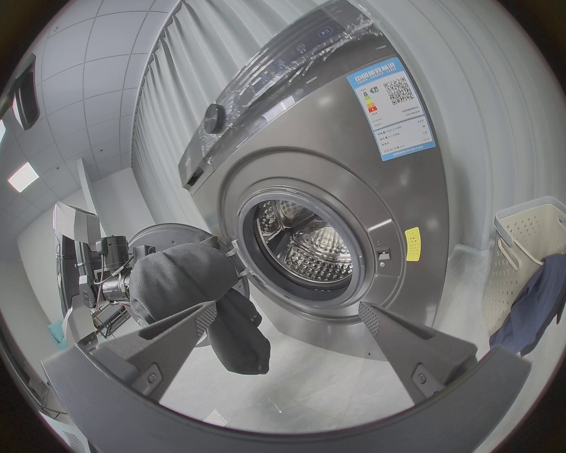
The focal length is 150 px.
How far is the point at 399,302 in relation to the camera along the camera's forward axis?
0.22m

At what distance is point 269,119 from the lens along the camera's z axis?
0.648ft

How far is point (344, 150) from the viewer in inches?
6.77

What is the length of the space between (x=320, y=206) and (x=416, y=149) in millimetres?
151

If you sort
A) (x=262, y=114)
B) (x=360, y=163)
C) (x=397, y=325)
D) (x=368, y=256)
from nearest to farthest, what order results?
1. (x=397, y=325)
2. (x=360, y=163)
3. (x=262, y=114)
4. (x=368, y=256)

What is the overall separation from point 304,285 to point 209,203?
37.3 centimetres

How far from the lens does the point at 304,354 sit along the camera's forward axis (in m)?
0.50

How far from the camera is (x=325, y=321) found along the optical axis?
38.0 cm

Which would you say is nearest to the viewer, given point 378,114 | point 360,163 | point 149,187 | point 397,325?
point 397,325

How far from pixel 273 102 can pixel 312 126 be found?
0.07 m

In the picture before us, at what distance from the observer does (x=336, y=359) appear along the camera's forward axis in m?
0.43

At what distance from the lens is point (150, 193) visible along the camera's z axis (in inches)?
95.41

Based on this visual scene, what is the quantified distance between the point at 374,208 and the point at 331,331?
38.9cm

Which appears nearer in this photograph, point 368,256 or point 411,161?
point 411,161

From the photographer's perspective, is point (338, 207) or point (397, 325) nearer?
point (397, 325)

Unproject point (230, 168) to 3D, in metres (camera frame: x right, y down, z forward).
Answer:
(-0.109, -0.118, 0.294)

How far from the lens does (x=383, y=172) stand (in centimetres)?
15.8

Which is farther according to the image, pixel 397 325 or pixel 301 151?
pixel 301 151

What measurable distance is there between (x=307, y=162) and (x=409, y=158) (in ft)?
0.44

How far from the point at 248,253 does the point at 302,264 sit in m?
0.30

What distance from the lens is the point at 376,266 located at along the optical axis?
0.23 m

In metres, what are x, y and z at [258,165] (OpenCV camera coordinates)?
(-0.044, -0.109, 0.264)

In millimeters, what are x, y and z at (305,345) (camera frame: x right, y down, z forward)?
(93, 501, 539)
